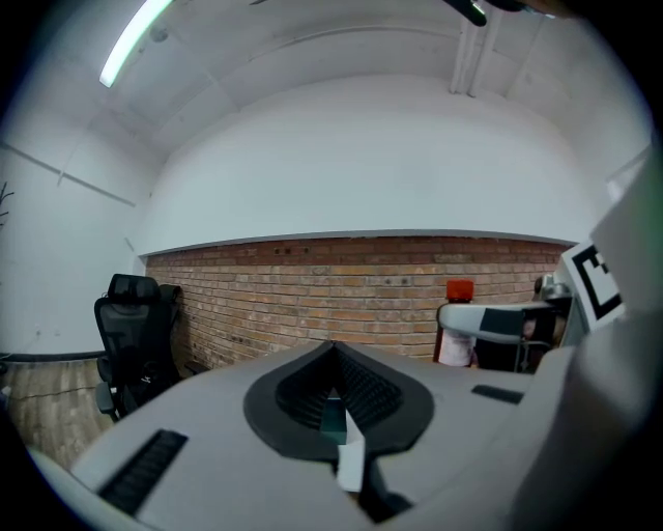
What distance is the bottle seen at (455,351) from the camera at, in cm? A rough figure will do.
11 centimeters or so.

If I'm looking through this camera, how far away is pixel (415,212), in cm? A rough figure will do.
Roughly 66 centimeters.

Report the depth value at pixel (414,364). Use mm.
The depth is 72 millimeters.

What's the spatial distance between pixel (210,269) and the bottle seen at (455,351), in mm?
I'd say 1460 millimeters.

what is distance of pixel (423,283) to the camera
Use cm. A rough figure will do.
That's 74 centimeters.

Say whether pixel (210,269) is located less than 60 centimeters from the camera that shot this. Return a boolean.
False

